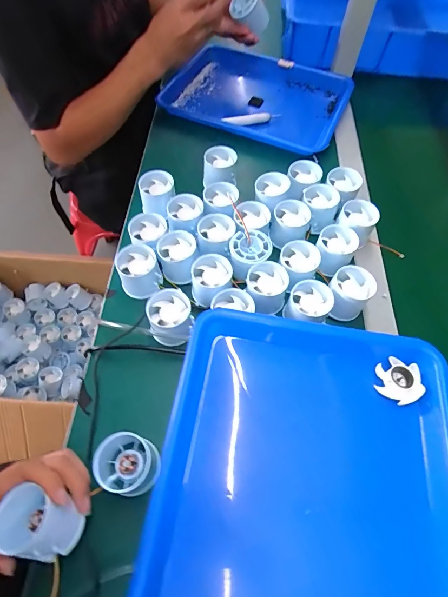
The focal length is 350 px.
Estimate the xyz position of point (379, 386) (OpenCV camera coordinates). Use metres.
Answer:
(0.154, 0.088, 0.345)

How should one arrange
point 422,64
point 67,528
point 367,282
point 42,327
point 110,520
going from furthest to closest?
point 42,327 > point 422,64 > point 367,282 > point 110,520 > point 67,528

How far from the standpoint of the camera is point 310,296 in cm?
42.9

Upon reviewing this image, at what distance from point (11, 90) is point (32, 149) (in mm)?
266

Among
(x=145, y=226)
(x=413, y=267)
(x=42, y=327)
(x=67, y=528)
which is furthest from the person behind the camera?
(x=42, y=327)

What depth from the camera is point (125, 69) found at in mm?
510

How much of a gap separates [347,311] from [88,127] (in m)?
0.501

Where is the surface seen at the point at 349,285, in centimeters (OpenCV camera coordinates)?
(15.8, -1.6, 43.8)

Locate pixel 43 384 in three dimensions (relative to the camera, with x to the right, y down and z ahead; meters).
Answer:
(-0.434, 0.206, 0.836)

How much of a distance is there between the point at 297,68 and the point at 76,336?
84.1cm

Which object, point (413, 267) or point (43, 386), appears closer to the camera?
point (413, 267)

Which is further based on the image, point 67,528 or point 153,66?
point 153,66

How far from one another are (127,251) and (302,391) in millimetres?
277

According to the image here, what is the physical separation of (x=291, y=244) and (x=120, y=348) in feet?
0.832

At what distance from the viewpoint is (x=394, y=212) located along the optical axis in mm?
640

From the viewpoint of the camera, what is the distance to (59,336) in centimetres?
95.4

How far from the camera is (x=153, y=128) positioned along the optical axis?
0.647 meters

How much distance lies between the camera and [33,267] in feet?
2.997

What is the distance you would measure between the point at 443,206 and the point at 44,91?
74.7 cm

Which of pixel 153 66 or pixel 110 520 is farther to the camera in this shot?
pixel 153 66

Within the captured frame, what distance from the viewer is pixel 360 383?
352 millimetres

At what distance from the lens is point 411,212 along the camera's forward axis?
64.8 cm

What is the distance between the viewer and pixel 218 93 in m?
0.710
